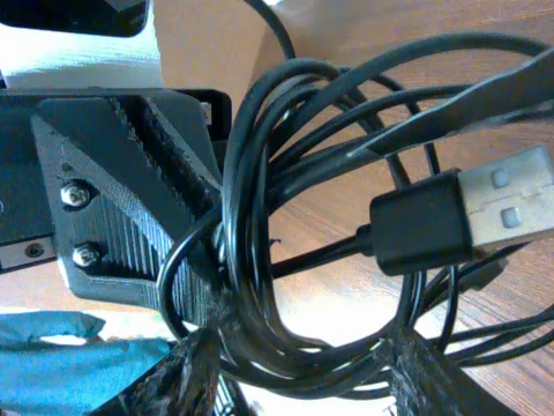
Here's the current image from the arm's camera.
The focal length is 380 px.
Query: Ranking pixel (300, 316) and pixel (159, 251) by distance from the camera, which comes out farther? Answer in a sentence.
Result: From the camera's viewpoint, the farther of pixel (300, 316) and pixel (159, 251) is pixel (300, 316).
Query: Give me the range from the camera to pixel (224, 272). Report lengths in mm. Answer in a sentence.
Result: Along the camera's viewing axis, pixel (224, 272) is 90 millimeters out.
Query: Which one is deeper in the image, pixel (87, 156) or pixel (285, 17)? Answer in a sentence.
Result: As for pixel (285, 17) and pixel (87, 156), the farther away is pixel (285, 17).
Query: When you look at this photo, can you tell me which of the two, pixel (390, 280) or pixel (143, 84), is positioned farther away from the camera that took it? Answer in a sentence.
Result: Seen from the camera, of pixel (390, 280) and pixel (143, 84) the further one is pixel (390, 280).
